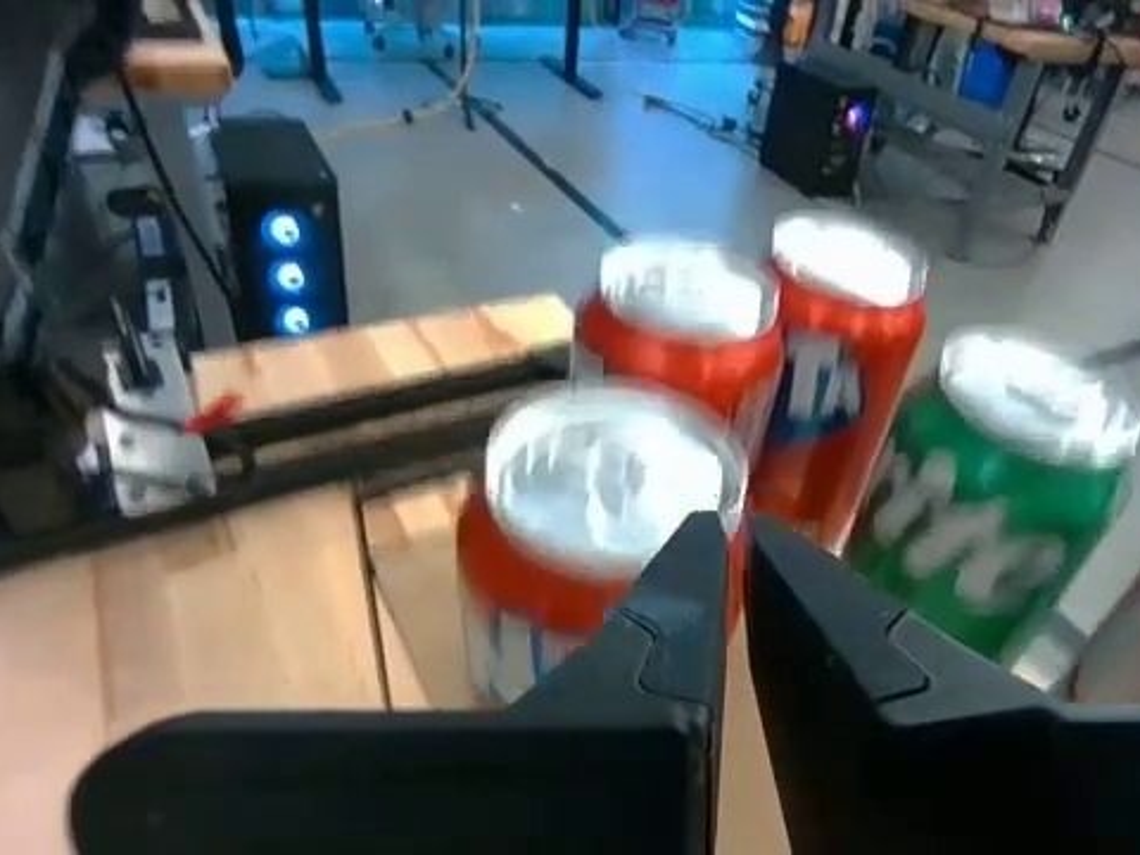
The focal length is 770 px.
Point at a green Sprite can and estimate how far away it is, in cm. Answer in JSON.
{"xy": [998, 490], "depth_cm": 19.3}
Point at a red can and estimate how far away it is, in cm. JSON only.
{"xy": [675, 328], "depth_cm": 21.0}
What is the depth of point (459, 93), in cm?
379.2
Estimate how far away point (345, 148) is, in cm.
313.3
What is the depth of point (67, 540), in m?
0.433
